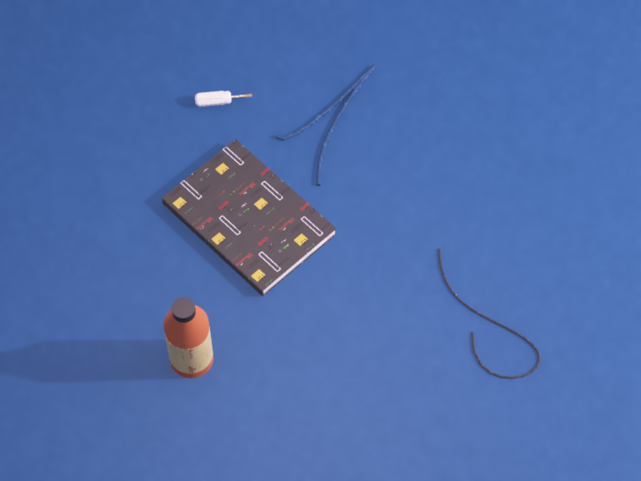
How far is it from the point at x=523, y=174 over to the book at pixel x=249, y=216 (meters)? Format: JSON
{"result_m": 0.39}
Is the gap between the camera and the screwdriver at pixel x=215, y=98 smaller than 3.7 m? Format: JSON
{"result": true}
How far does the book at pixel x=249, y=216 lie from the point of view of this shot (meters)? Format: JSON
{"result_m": 2.35}
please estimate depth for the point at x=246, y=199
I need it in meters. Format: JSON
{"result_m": 2.37}
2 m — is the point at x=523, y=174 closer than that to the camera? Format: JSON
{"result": false}
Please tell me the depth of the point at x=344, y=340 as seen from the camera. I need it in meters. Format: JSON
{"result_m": 2.28}
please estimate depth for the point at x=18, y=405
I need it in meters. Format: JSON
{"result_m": 2.23}
